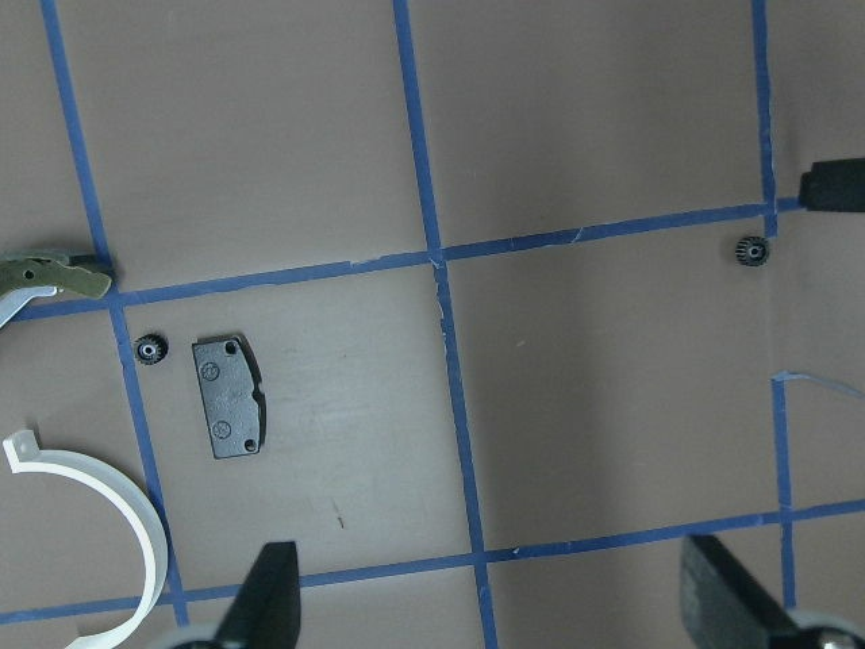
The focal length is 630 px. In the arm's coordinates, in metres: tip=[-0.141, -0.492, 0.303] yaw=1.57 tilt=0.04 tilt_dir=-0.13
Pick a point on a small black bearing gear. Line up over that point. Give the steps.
Small black bearing gear: at (752, 249)
Going straight down, the gripper lands at: (455, 343)
Offset right in the picture ≈ 0.212 m
Offset up in the picture ≈ 0.067 m
Picture right, in the arm's axes = (cos(yaw), sin(yaw)) = (cos(1.57), sin(1.57)) = (0.001, 1.000)
Picture up, in the arm's axes = (-sin(yaw), cos(yaw)) = (-1.000, 0.001)
Move = offset right * picture right + offset up * picture up = 0.212 * (0.001, 1.000) + 0.067 * (-1.000, 0.001) = (-0.067, 0.212) m
Goal = tip + move = (-0.141, -0.492) + (-0.067, 0.212) = (-0.208, -0.280) m
Length of the move = sqrt((-0.067)^2 + 0.212^2) = 0.222 m
Already lined up (within 0.02 m)? 0.222 >= 0.02, so no
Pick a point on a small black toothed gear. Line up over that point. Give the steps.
Small black toothed gear: at (152, 348)
Going straight down, the gripper lands at: (455, 343)
Offset right in the picture ≈ -0.220 m
Offset up in the picture ≈ 0.001 m
Picture right, in the arm's axes = (cos(yaw), sin(yaw)) = (cos(1.57), sin(1.57)) = (0.001, 1.000)
Picture up, in the arm's axes = (-sin(yaw), cos(yaw)) = (-1.000, 0.001)
Move = offset right * picture right + offset up * picture up = -0.220 * (0.001, 1.000) + 0.001 * (-1.000, 0.001) = (-0.001, -0.220) m
Goal = tip + move = (-0.141, -0.492) + (-0.001, -0.220) = (-0.142, -0.712) m
Length of the move = sqrt((-0.001)^2 + (-0.220)^2) = 0.220 m
Already lined up (within 0.02 m)? 0.220 >= 0.02, so no
